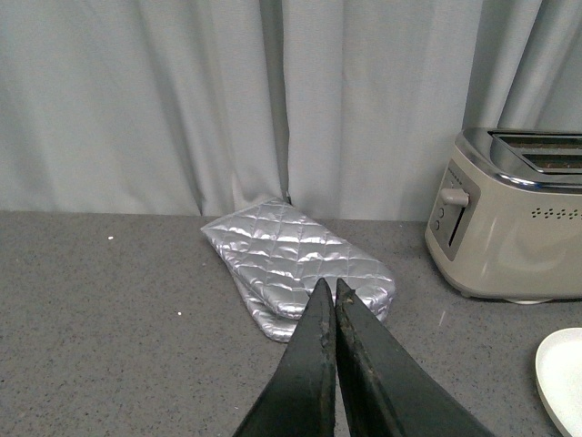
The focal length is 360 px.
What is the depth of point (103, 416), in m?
0.343
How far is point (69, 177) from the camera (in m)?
0.600
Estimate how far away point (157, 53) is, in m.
0.493
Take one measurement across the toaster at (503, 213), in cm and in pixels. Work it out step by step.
True span ≈ 22.2 cm
Edge pixels: (503, 130), (503, 298)
Span in the image = 298 − 130 = 168 px
